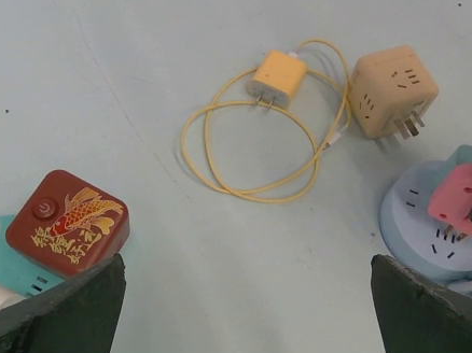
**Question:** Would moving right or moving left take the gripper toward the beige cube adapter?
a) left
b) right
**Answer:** b)

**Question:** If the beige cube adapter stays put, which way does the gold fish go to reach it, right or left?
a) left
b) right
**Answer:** b)

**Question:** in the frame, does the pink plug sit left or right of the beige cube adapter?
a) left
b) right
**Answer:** b)

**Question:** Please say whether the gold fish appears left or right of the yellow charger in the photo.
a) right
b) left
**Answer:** b)

